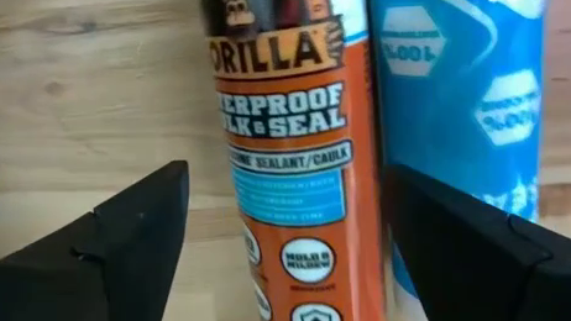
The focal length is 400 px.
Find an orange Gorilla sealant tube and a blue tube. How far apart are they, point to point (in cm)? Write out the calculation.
Orange Gorilla sealant tube: at (273, 135), depth: about 11.8 cm
Blue tube: at (465, 48), depth: about 11.4 cm
Offset across the image: about 6.0 cm
Depth offset = 11.8 - 11.4 = 0.4 cm
Distance = sqrt(offset across the image^2 + depth offset^2) = sqrt(6.0^2 + 0.4^2) = 6.0 cm
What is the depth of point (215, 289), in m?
0.198
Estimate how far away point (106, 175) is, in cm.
17.5
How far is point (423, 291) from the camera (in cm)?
8.5
